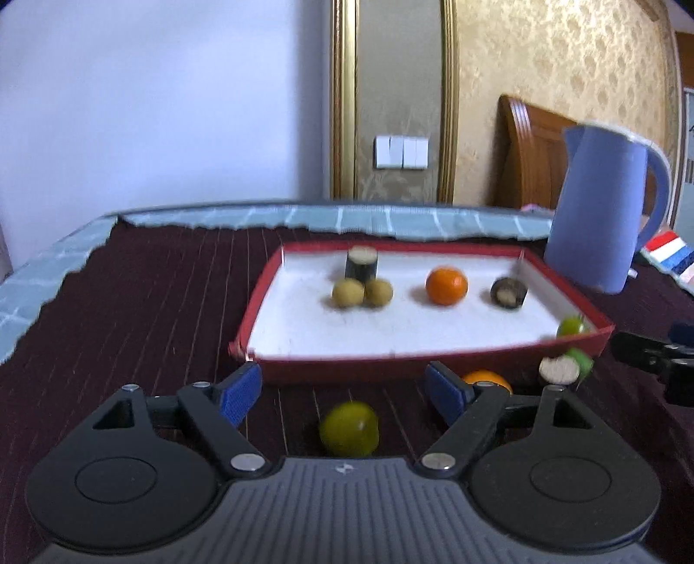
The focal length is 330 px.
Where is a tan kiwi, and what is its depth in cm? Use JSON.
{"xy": [348, 292], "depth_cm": 30.5}
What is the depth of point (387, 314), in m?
0.307
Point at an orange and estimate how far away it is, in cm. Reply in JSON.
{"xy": [446, 284], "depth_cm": 30.6}
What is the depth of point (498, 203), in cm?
110.7
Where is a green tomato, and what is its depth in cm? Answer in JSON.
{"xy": [350, 427], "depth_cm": 16.6}
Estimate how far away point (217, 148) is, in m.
0.850
